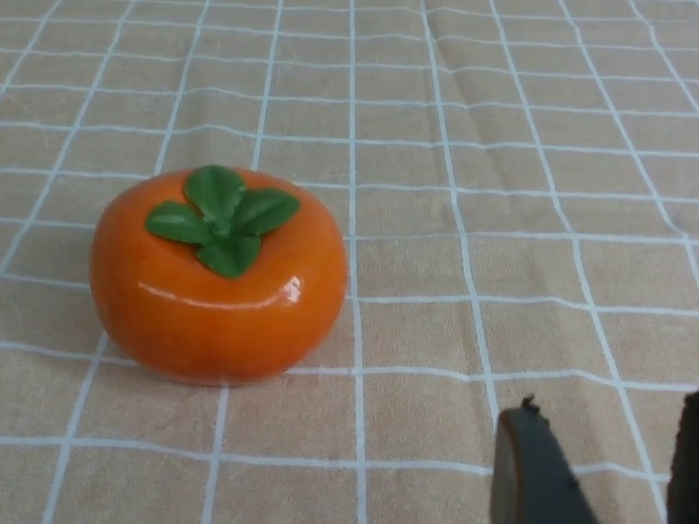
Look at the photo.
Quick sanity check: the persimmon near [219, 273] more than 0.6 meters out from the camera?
No.
